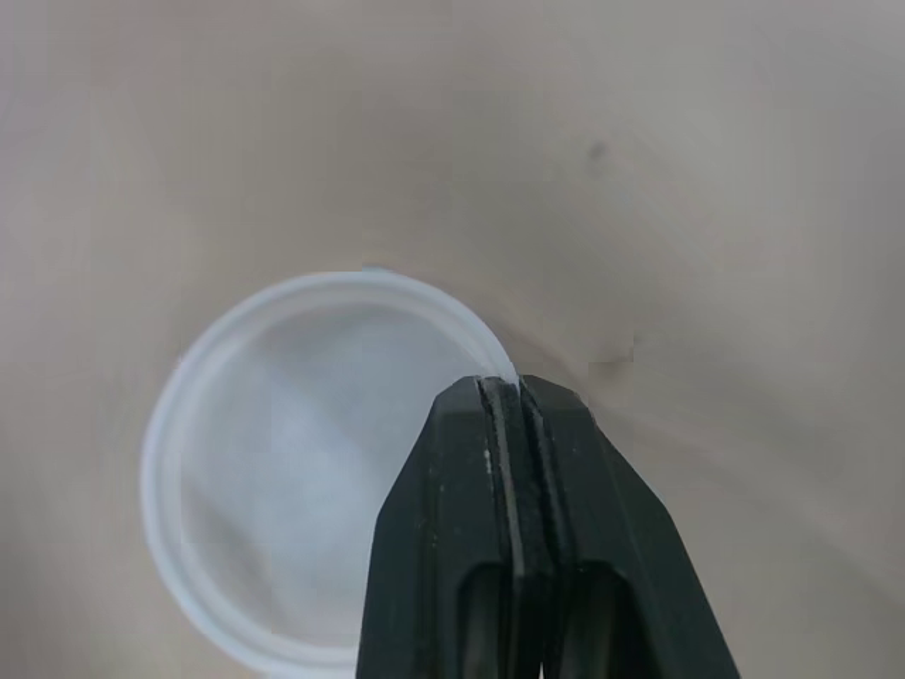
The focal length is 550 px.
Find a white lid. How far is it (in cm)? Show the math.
Pixel: (287, 420)
Endpoints: (203, 632), (399, 276)
Span in the image = √((399 − 203)² + (632 − 276)²) = 406 px
Real span ≈ 7.1 cm
Distance from the camera = focal length × real span / span in the image = 550 × 7.1 / 406 = 9.6 cm
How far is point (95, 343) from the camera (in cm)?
11.0
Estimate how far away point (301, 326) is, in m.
0.104
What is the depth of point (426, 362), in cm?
10.3
